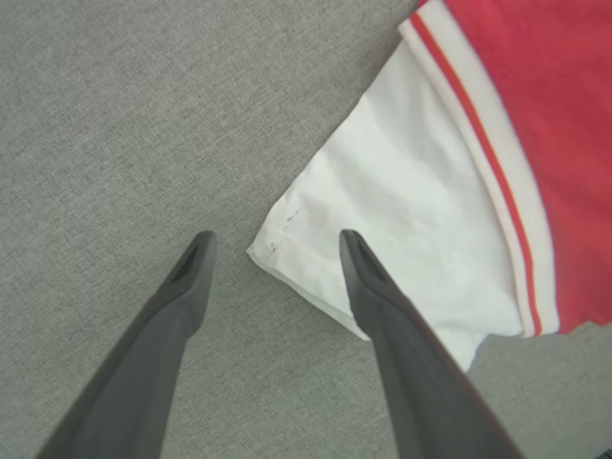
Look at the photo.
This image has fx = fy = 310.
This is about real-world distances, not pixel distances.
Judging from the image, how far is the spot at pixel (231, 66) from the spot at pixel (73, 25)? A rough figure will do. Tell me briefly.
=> Roughly 8 cm.
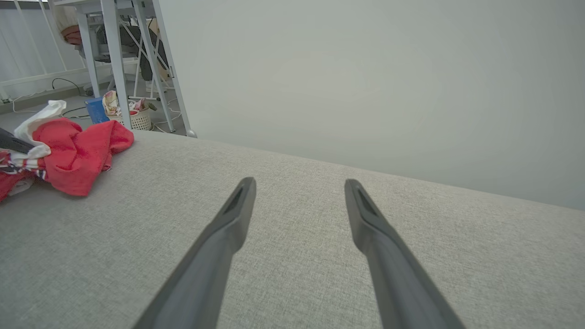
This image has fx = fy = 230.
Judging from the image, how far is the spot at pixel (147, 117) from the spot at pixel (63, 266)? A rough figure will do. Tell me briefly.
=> Roughly 146 cm.
